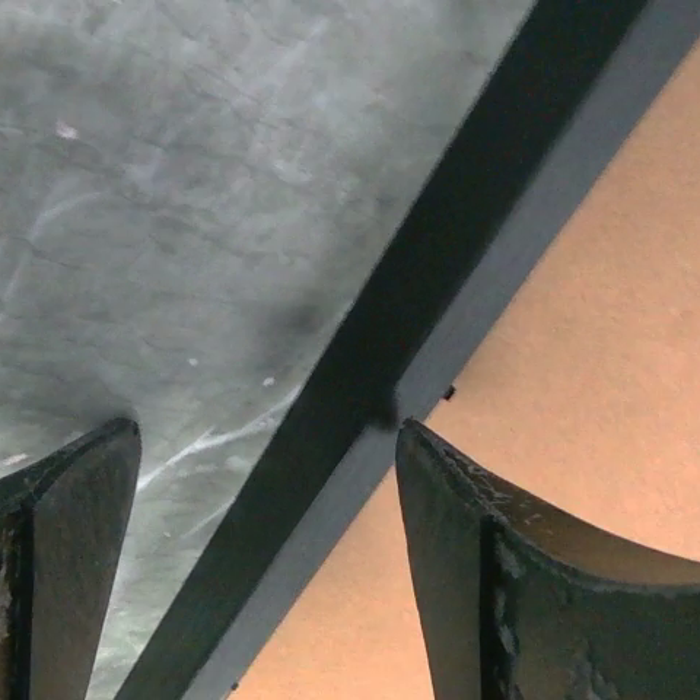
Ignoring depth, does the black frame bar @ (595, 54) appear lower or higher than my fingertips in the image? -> Higher.
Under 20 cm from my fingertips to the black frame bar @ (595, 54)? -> Yes.
